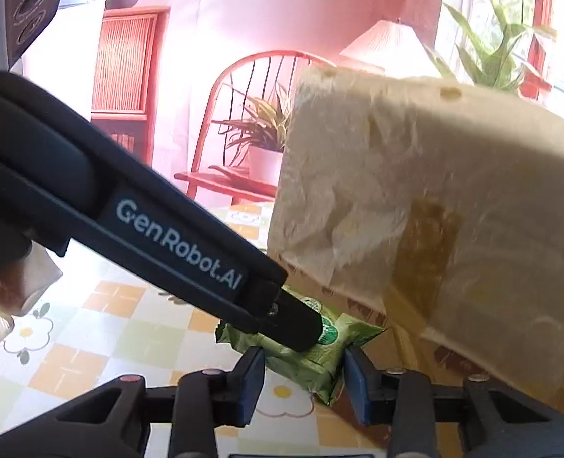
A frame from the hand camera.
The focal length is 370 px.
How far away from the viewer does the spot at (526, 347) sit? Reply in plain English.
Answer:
I'd estimate 14.2 cm.
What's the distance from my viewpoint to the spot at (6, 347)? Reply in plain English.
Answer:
24.7 cm from the camera.
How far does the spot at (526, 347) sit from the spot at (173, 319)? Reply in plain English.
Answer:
About 29.1 cm apart.
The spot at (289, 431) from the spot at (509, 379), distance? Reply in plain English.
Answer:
15.2 cm or so.
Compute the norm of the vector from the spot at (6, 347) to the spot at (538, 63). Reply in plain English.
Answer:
I get 123.5 cm.
